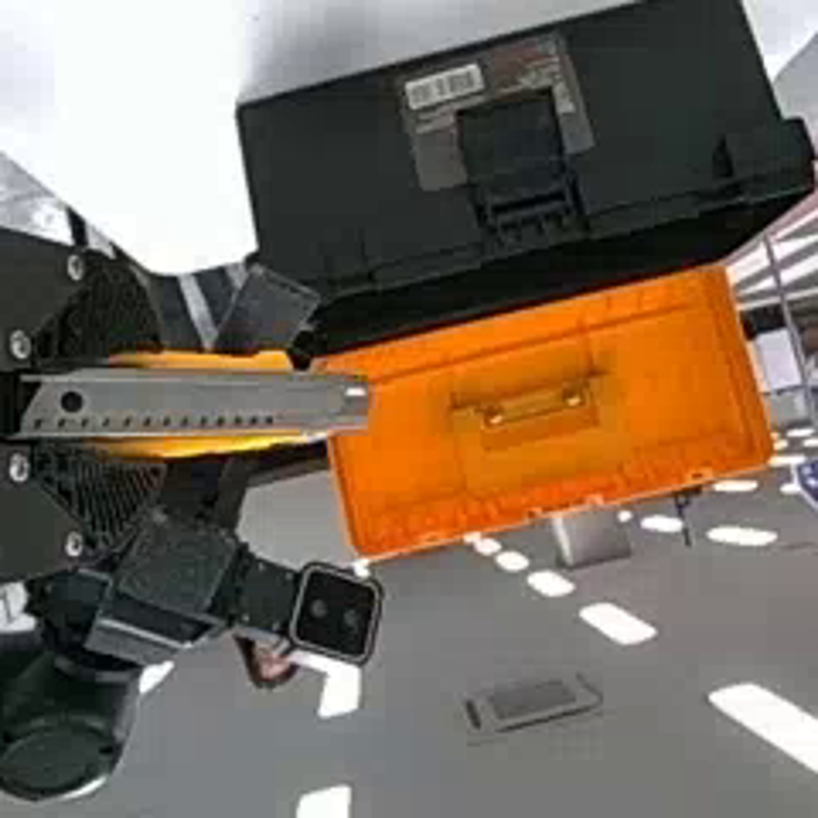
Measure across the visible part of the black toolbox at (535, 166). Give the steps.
Physical size ≈ 32.4 cm
Endpoints: (260, 232), (774, 109)
Size in the image = sqrt((774 - 260)^2 + (232 - 109)^2) = 529 px
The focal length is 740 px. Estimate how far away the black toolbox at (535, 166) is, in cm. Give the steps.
Distance from the camera = focal length * physical size / size in the image = 740 * 32.4 / 529 = 45.3 cm
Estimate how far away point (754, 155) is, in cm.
43.8
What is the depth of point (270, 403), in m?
0.204
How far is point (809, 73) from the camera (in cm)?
253.1
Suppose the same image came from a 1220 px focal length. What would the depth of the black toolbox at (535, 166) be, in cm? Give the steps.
Distance from the camera = focal length * physical size / size in the image = 1220 * 32.4 / 529 = 74.7 cm
